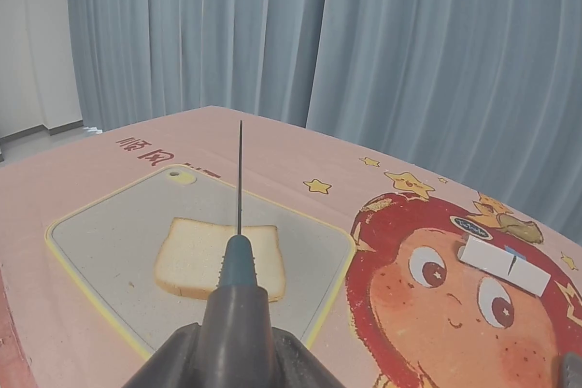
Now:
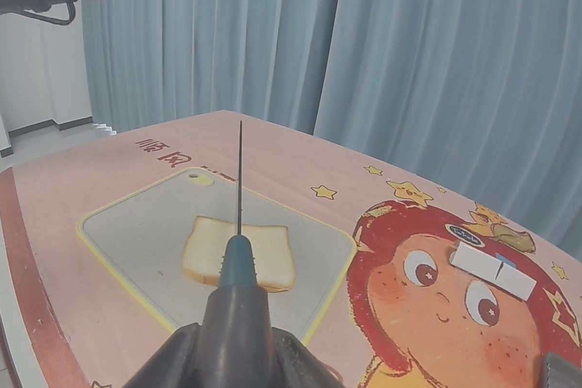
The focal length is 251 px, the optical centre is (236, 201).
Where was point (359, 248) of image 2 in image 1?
[359, 247]
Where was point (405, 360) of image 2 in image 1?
[415, 376]
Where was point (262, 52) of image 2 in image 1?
[250, 47]
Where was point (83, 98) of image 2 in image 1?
[72, 101]
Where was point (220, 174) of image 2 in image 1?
[204, 171]
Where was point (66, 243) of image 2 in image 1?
[34, 253]
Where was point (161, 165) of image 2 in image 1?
[141, 164]
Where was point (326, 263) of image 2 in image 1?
[321, 266]
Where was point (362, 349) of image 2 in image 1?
[367, 366]
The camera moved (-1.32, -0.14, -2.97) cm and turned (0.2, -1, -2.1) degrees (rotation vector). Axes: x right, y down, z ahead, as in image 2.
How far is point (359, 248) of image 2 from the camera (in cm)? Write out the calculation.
Same point in image 1: (359, 247)
Lens distortion: too large to triangulate
Depth by eye ≈ 25.4 cm
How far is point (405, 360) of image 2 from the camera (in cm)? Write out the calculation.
Same point in image 1: (415, 376)
Lens distortion: too large to triangulate
Depth by eye ≈ 14.9 cm
